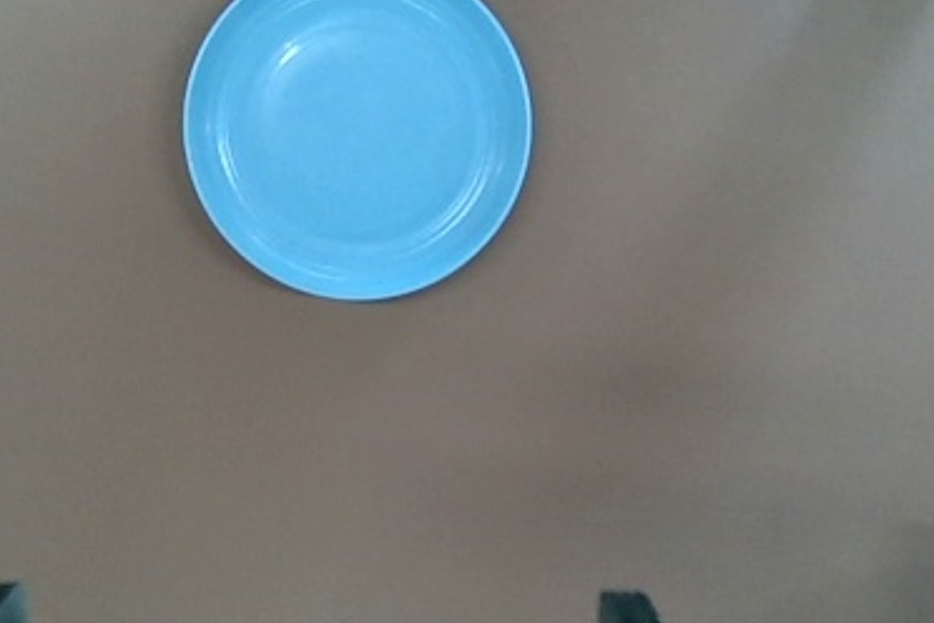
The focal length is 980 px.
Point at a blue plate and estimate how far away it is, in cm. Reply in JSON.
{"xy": [360, 94], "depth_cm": 57.1}
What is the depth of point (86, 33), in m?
0.567
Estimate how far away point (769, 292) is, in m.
0.606
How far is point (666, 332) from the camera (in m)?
0.607
